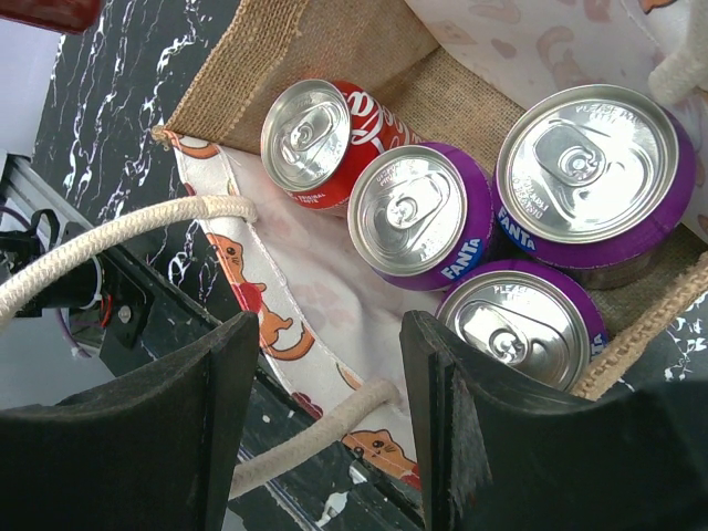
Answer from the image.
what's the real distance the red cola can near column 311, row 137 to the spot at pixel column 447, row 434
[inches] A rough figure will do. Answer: 6 inches
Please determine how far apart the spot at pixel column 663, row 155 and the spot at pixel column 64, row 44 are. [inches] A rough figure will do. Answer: 28 inches
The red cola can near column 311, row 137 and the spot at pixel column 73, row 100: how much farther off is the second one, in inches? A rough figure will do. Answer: 14 inches
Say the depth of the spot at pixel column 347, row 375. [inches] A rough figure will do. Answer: 7 inches
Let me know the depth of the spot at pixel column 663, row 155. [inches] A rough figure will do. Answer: 5 inches
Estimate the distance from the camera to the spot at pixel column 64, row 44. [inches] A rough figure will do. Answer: 23 inches
